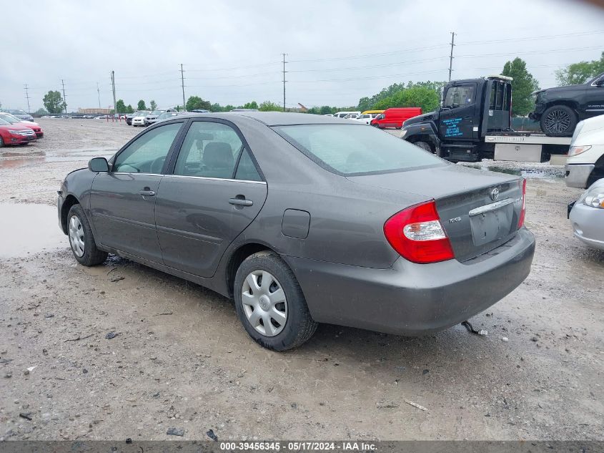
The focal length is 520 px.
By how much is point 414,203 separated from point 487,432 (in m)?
1.24

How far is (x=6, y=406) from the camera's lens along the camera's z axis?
2889mm

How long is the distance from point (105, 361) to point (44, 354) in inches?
17.6

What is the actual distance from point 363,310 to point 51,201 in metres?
7.90

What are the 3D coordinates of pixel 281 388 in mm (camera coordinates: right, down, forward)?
(-123, 959, 3098)

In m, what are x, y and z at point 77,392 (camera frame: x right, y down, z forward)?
(-1.29, 0.96, 3.02)

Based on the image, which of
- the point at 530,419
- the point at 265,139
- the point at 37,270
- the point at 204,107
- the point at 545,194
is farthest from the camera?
the point at 204,107

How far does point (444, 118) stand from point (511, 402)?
1217cm

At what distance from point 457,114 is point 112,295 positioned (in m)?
11.5

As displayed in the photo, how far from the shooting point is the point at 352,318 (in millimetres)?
3047

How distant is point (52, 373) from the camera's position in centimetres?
324

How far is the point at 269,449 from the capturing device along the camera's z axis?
8.40 feet

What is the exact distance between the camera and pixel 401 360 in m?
3.46

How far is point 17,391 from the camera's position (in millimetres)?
3039

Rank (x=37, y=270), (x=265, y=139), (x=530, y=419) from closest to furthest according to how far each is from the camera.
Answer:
(x=530, y=419), (x=265, y=139), (x=37, y=270)

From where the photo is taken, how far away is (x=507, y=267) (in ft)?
10.8

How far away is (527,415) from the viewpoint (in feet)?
9.25

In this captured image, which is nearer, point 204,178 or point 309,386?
point 309,386

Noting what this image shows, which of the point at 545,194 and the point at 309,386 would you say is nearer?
the point at 309,386

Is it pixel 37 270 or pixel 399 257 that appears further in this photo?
pixel 37 270

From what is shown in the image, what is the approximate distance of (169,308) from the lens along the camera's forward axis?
4.31 m

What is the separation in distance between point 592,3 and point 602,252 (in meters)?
6.14

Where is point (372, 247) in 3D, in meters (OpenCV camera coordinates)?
(0.39, 0.11, 2.88)
